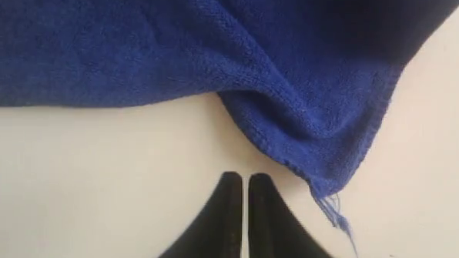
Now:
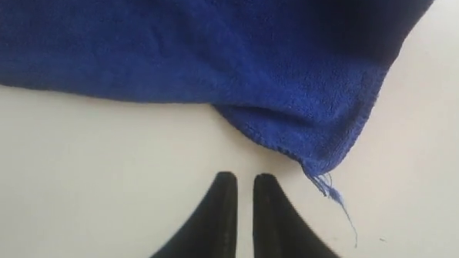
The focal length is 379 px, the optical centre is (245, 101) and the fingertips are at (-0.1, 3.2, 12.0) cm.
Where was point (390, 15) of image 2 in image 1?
[412, 12]
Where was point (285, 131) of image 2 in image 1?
[290, 141]
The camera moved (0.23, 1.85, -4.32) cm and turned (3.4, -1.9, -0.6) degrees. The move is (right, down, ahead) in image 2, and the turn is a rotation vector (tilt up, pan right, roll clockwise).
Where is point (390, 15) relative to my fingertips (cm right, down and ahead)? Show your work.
In image 1: (412, 12)
Lens distortion: small
Without the rotation = (412, 12) rotated by (-3.4, 1.9, 0.6) degrees = (426, 36)
Parallax in x = 426 − 390 = 36 px
Pixels from centre = 426 − 245 = 181 px
Depth = (focal length × move right − pixels from centre × move ahead) / parallax = (379 × 0.23 − 181 × (-4.32)) / 36 = (87.17 − (-781.92)) / 36 = 869.09 / 36 = 24.1 cm
Right of the camera = (x − centre x) × depth / focal length = (390 − 245) × 24.1 / 379 = 9.2 cm
Down from the camera = (y − centre y) × depth / focal length = (15 − 101) × 24.1 / 379 = -5.5 cm
From the fingertips = (right, down, depth) − fingertips = (9.2, -5.5, 24.1) − (-0.1, 3.2, 12.0) = (9.3, -8.7, 12.1) cm
Would the fingertips close on that exact spot? no
